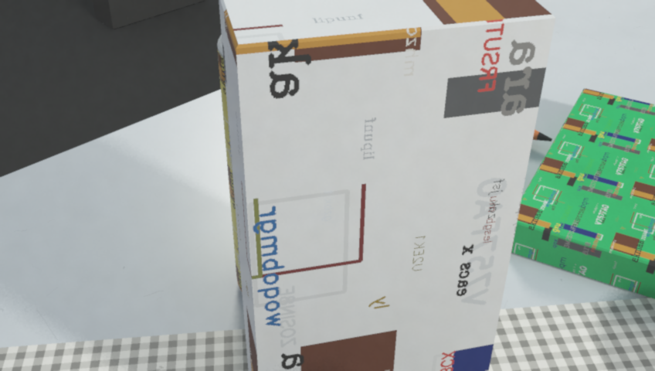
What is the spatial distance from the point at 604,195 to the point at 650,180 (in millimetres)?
33

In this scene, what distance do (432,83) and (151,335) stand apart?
0.656 feet

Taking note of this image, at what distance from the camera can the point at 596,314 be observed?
36.7cm

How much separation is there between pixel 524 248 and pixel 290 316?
17.7cm

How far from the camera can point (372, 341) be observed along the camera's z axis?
0.28m

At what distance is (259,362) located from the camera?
27.2 cm

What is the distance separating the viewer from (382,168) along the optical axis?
23.5 centimetres

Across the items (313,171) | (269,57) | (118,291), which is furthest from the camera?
(118,291)

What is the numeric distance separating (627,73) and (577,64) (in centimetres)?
3.7

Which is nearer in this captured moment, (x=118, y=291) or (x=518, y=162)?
(x=518, y=162)

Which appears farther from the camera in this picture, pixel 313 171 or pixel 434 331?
pixel 434 331

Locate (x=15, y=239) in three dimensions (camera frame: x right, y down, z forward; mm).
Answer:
(-166, 29, 410)

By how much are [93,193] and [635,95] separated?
37.3cm

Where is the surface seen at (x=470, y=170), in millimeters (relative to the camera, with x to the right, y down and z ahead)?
(45, -5, 244)

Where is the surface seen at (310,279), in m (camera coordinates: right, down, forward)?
(-0.006, 0.031, 0.255)

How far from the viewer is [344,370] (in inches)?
11.22

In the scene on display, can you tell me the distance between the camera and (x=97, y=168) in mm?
465

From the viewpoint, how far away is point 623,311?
0.37 metres

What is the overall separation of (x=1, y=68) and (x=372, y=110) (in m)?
1.92

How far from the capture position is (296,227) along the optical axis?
0.24 meters

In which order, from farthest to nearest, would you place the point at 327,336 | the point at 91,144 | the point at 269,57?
the point at 91,144 → the point at 327,336 → the point at 269,57

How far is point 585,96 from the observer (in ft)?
1.64

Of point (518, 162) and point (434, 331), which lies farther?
point (434, 331)
